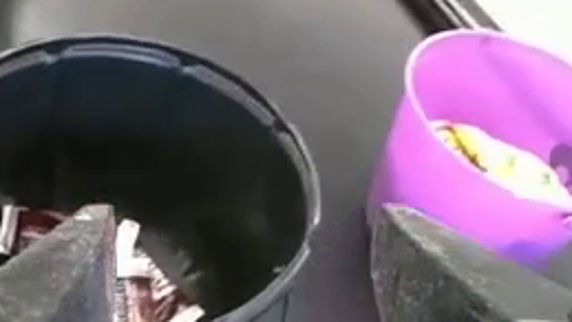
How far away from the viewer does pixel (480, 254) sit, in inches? Depth: 3.6 inches.
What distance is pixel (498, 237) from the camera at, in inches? About 16.7 inches from the camera.
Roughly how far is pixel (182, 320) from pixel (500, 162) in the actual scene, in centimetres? My estimate is 21.7 centimetres.
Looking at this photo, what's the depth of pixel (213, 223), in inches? Estimated at 16.1 inches.
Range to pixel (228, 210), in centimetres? 39.7 centimetres or so.
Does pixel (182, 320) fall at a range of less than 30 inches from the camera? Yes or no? Yes
